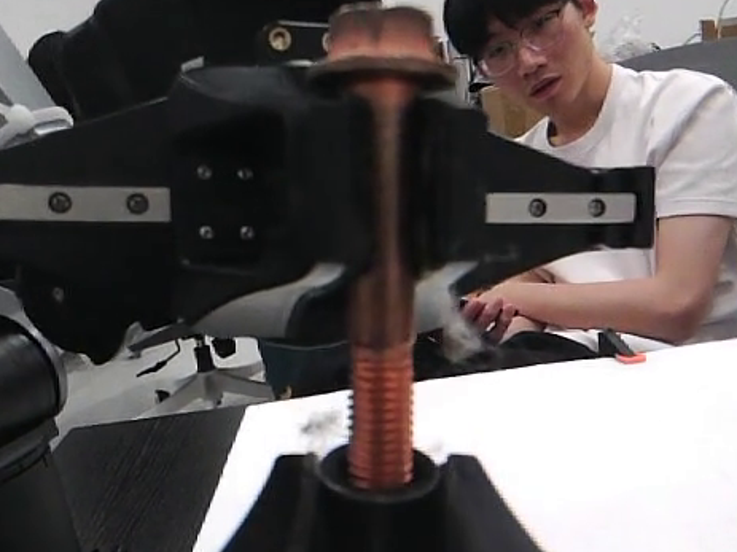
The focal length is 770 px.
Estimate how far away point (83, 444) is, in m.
0.66
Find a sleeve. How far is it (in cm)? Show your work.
Location: (704, 153)
Edges: (706, 78), (706, 213)
Size in the image = 213 - 78 = 135 px
Actual size ~ 16.1 cm
Depth = focal length * actual size / size in the image = 770 * 16.1 / 135 = 91.8 cm
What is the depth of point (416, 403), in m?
0.65
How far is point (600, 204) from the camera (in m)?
0.16
